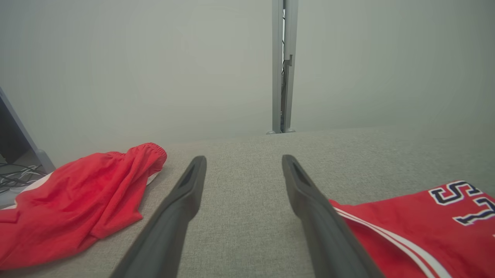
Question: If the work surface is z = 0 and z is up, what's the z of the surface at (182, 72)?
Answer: 11.3 centimetres.

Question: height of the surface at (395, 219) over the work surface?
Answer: 2.7 centimetres.

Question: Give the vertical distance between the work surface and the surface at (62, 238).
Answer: 2.0 centimetres.

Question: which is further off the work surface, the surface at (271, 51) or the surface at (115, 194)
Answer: The surface at (271, 51).

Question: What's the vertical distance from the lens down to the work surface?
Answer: 17.6 centimetres.

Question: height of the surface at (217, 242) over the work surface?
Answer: 0.0 centimetres.

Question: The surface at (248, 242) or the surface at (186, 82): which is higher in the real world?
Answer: The surface at (186, 82).

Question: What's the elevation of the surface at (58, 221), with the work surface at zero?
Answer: 3.5 centimetres.

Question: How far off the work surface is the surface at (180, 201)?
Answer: 12.5 centimetres.

